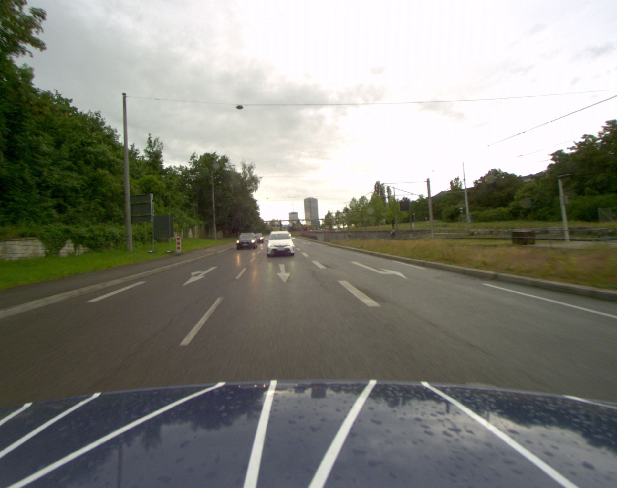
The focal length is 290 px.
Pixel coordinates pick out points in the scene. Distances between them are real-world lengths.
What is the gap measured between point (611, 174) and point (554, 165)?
12259 mm

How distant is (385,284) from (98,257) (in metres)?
16.3

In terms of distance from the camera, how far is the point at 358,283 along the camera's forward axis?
9647 mm

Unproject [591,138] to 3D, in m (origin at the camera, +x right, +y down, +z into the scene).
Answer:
(46.55, -17.69, 54.85)

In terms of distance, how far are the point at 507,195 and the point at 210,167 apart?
211 ft

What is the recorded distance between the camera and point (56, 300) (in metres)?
6.83

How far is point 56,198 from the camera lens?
17.1 metres

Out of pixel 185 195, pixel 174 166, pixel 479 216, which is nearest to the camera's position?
pixel 185 195

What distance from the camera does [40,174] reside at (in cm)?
1623

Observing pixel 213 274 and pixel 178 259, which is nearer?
pixel 213 274

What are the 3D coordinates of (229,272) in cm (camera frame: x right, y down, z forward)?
(-336, 119, 1186)

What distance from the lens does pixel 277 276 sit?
10.8 metres

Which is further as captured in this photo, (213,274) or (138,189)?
(138,189)

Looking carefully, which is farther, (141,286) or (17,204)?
(17,204)

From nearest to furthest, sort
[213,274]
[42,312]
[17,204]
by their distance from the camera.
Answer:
[42,312] → [213,274] → [17,204]

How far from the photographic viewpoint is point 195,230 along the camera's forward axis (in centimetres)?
4189

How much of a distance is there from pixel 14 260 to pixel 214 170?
42371mm

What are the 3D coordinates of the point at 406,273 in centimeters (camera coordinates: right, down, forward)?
(344, 108, 1132)

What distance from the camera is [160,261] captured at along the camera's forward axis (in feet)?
53.0

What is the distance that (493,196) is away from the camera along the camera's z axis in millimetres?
75940

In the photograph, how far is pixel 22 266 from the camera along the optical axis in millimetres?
11269

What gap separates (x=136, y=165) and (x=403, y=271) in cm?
4010

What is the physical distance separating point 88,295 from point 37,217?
37.8 feet
